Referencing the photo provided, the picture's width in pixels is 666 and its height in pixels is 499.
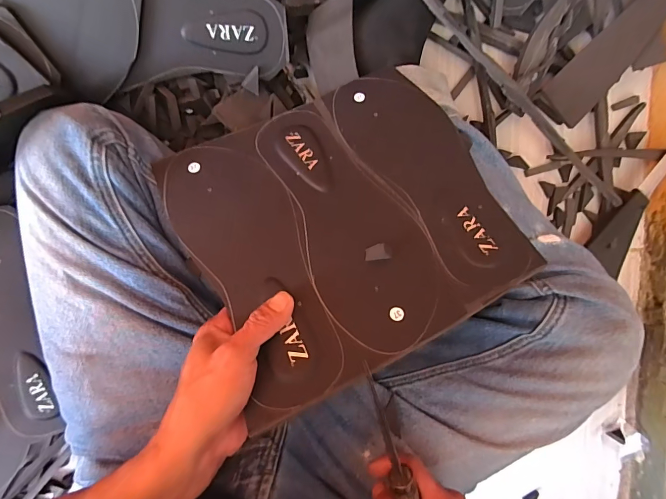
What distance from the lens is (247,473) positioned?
316 millimetres

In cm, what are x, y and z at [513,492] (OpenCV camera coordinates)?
(26.5, 35.7, 55.0)

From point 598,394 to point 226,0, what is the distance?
0.495m

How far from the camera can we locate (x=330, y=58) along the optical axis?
405mm

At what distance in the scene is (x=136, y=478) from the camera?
0.749 ft

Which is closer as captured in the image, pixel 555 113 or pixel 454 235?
pixel 454 235

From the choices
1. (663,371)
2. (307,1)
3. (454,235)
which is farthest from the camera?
(663,371)

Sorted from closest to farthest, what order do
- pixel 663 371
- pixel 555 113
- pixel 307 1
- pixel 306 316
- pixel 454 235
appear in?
pixel 306 316
pixel 454 235
pixel 307 1
pixel 555 113
pixel 663 371

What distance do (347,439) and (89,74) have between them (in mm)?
427

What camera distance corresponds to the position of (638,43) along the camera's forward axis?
0.457m

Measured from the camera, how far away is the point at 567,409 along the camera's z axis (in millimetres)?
335

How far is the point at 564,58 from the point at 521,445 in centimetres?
46.1

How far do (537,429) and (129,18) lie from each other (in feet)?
1.732

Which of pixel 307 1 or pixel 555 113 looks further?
pixel 555 113

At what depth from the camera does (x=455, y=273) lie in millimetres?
294

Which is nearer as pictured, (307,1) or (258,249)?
(258,249)

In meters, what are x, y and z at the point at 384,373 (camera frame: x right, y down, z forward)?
(0.053, 0.128, 0.385)

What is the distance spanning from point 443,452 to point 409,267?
192mm

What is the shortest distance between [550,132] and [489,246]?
255 millimetres

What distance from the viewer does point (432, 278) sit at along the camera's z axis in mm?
293

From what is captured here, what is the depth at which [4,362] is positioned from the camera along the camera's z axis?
1.284 ft

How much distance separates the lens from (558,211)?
51.4cm

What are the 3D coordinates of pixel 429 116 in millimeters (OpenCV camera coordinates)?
(94, -131, 367)
